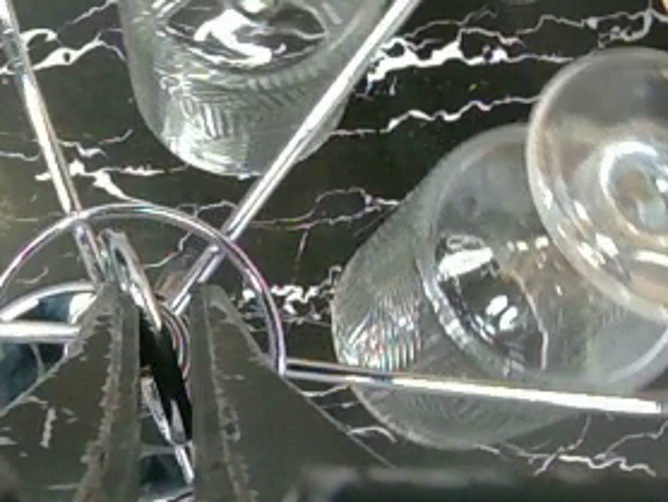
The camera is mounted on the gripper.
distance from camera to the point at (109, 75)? Estimated at 0.52 meters.
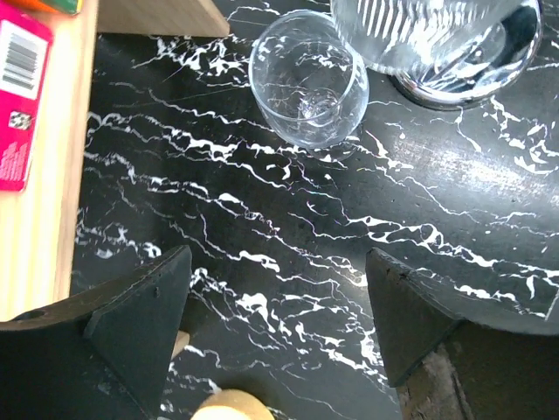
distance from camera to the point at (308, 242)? Estimated at 0.40 meters.
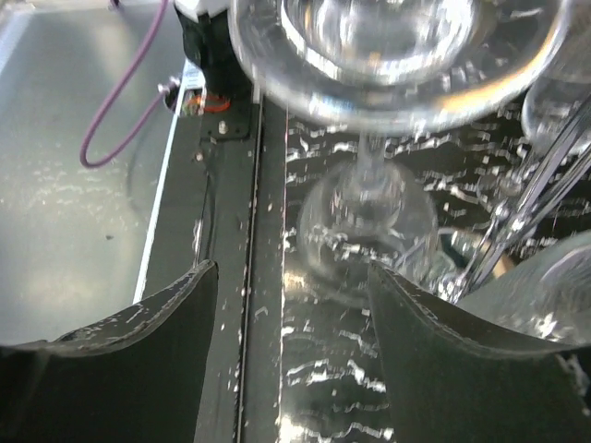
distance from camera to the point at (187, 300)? Estimated at 0.11 meters.
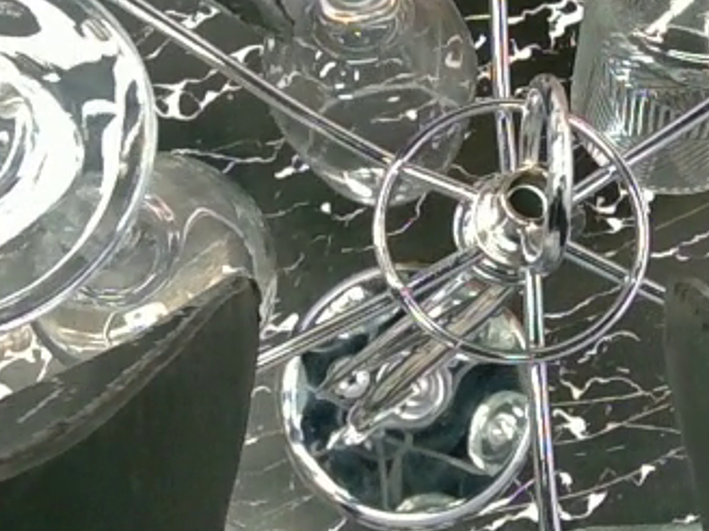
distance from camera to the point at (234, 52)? Estimated at 0.53 meters.
